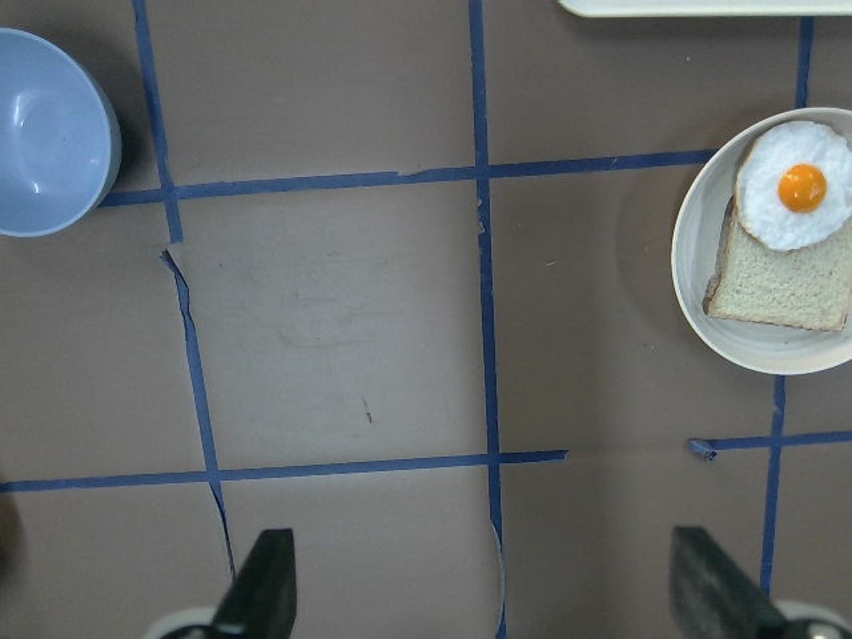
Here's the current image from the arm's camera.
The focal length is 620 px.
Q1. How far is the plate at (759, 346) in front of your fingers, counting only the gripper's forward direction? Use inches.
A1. 13.0 inches

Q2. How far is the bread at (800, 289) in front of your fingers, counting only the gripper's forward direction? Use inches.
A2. 12.6 inches

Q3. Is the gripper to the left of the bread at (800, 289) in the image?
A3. yes

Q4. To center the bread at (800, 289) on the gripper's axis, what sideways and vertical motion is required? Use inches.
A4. 10.6 inches right, 1.8 inches up

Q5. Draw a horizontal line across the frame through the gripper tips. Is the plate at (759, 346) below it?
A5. no

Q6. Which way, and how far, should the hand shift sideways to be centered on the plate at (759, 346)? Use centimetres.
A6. 24.6 centimetres right

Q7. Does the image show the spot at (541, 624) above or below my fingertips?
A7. below

